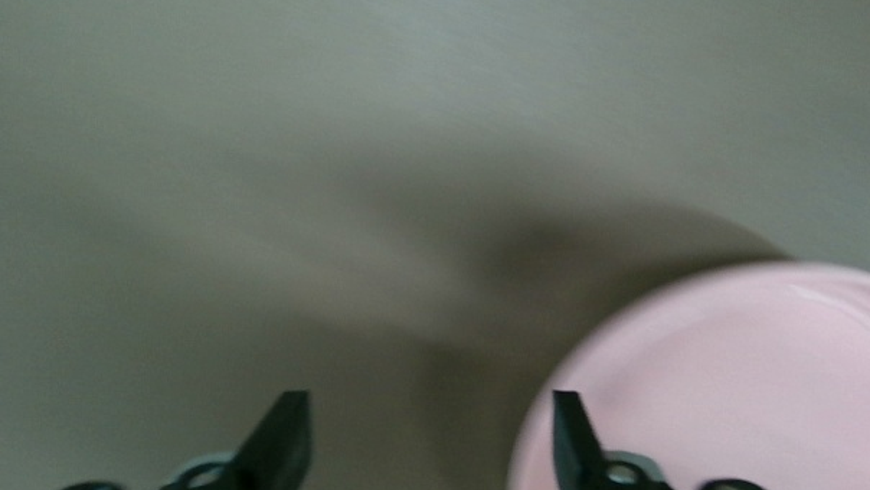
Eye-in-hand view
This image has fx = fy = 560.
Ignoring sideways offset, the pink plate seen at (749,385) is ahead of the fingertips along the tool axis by 8.2 centimeters.
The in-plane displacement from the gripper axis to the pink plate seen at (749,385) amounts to 13.8 centimeters to the right and 2.6 centimeters down.
